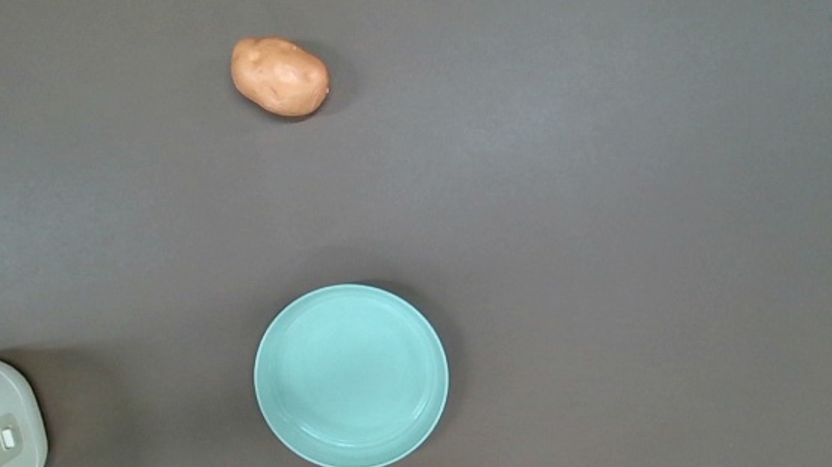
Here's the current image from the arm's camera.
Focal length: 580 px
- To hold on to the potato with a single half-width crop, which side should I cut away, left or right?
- Right.
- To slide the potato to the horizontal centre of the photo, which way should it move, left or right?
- Right.
